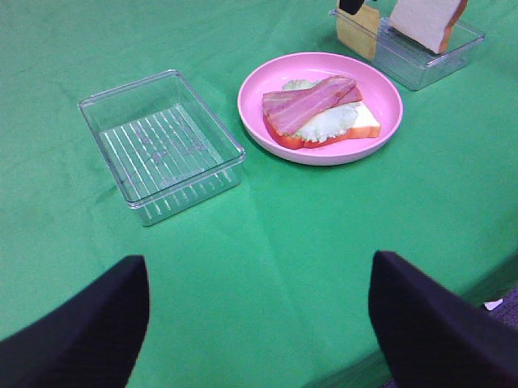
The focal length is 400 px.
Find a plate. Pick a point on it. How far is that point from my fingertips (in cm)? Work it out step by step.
Where the fingertips would meet: pixel (257, 281), depth ≈ 12.1 cm
Plate: pixel (312, 66), depth ≈ 58.6 cm
Ahead = object depth - fingertip depth = 58.6 - 12.1 = 46.5 cm
Right of the fingertips ≈ 8.0 cm
Down from the fingertips ≈ -19.2 cm
Straight-line distance = √(ahead² + right² + down²) = √(46.5² + 8.0² + (-19.2)²) = 50.9 cm
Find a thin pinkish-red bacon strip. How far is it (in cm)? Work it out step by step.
Location: (288, 109)
Edge pixels: (265, 117), (359, 92)
Apparent span = √((359 - 265)² + (117 - 92)²) = 97 px
Real span ≈ 12.9 cm
Depth = focal length × real span / apparent span = 400 × 12.9 / 97 = 53.2 cm
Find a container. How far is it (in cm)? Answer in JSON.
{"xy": [171, 155], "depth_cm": 49.8}
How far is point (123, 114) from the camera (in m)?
0.531
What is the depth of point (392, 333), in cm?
10.5
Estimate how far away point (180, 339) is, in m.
0.351
